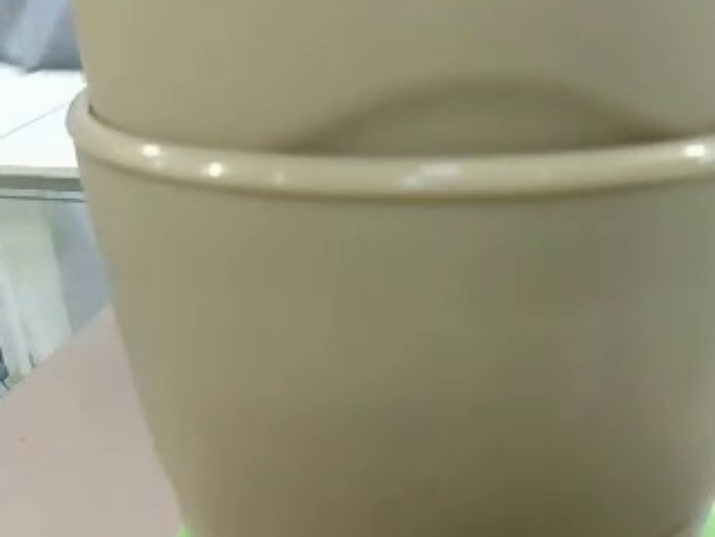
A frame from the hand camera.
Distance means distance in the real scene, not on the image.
the spot at pixel (45, 228)–the spot at pixel (515, 422) distance	218.3 cm
distance camera to the spot at pixel (424, 431)	6.7 cm
distance from the spot at pixel (54, 90) to the spot at pixel (108, 359)	105.8 cm
the spot at pixel (54, 90) distance from lens	146.6 cm
the spot at pixel (515, 422) depth from viewpoint	6.6 cm
lens-to-spot at pixel (45, 228) distance	207.0 cm
nearer to lens (the spot at pixel (108, 359) / the spot at pixel (419, 451))	the spot at pixel (419, 451)
the spot at pixel (453, 415) z distance from camera	6.6 cm
